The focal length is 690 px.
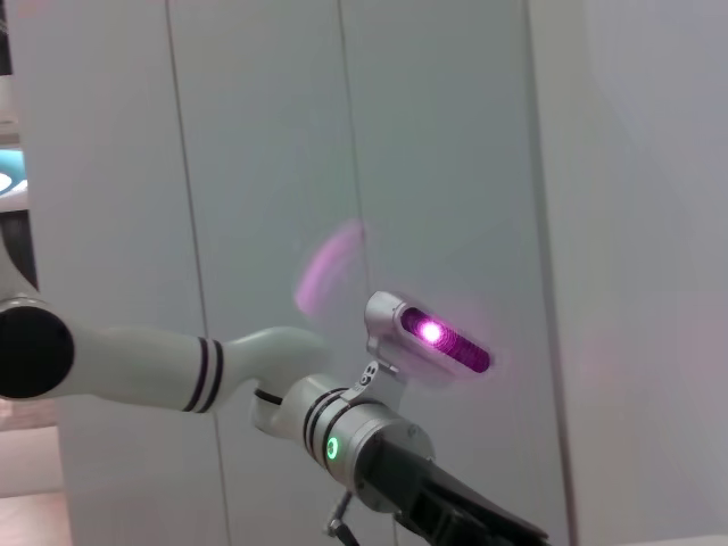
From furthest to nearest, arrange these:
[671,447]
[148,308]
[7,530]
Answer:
1. [7,530]
2. [148,308]
3. [671,447]

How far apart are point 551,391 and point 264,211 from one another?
63.0 cm

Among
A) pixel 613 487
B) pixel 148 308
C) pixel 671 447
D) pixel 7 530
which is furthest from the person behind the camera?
pixel 7 530

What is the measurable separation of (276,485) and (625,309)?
0.733m

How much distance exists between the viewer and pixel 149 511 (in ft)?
4.312

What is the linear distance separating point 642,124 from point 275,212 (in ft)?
2.307

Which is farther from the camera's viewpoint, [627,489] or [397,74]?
[397,74]

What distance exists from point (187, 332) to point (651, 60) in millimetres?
918

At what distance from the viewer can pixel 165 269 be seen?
1.299 metres

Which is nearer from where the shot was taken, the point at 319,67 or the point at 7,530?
the point at 319,67

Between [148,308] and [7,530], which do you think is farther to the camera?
[7,530]

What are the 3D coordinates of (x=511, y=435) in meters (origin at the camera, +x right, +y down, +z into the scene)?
(0.259, 0.296, 1.286)

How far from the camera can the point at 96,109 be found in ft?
4.252

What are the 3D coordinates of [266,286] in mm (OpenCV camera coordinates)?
(-199, 19, 1295)

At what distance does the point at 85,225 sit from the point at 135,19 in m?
0.397

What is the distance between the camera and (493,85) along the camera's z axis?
49.91 inches

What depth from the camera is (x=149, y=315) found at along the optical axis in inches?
51.21

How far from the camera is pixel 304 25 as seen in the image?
1.291 metres

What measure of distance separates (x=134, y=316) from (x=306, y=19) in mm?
642

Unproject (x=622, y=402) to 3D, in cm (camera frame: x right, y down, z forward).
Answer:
(35.2, 17.7, 97.4)

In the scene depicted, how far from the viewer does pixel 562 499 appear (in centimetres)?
128.3

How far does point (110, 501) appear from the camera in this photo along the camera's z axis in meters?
1.314

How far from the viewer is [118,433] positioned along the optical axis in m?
1.308
